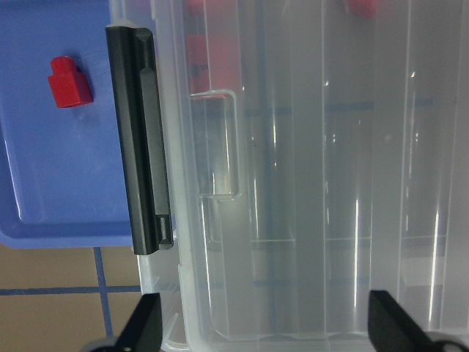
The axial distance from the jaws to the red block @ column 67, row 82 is 26cm.
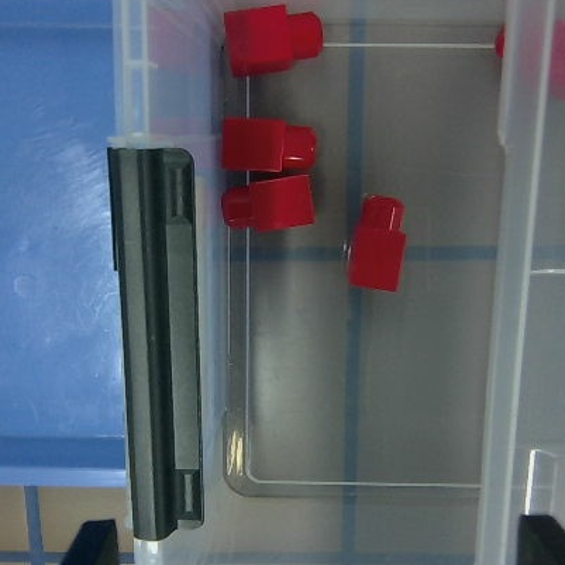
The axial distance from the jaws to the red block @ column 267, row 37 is 24cm.
